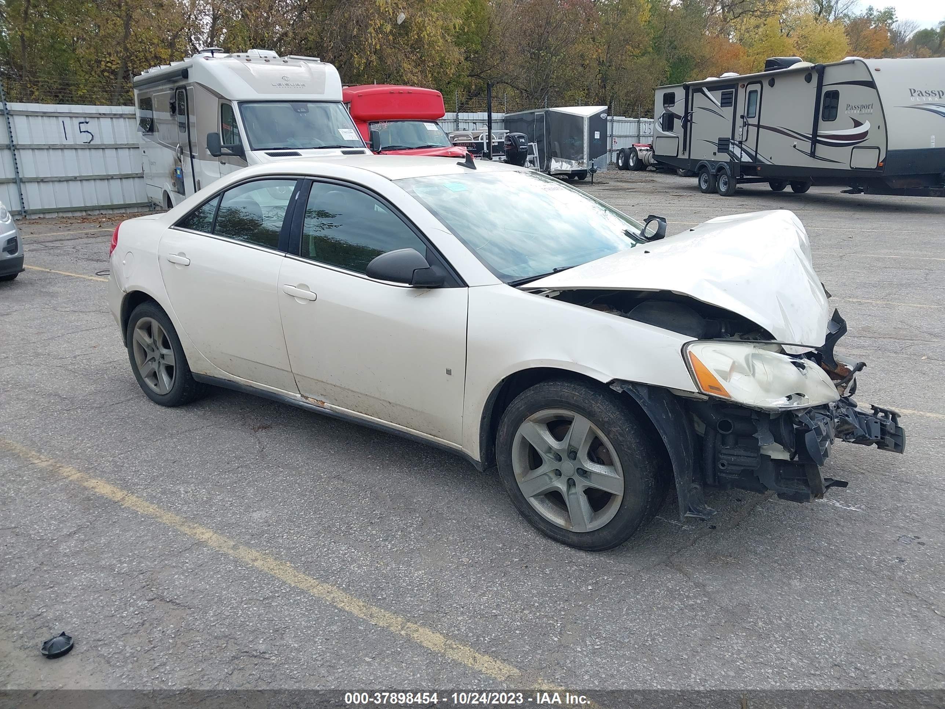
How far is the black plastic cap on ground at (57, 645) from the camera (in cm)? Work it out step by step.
Edges: (42, 655), (72, 638)
Real size ≈ 12.6 cm
Apparent size = √((72 − 42)² + (655 − 638)²) = 34 px
Focal length ≈ 770 px
Distance from the camera = focal length × real size / apparent size = 770 × 12.6 / 34 = 285.4 cm
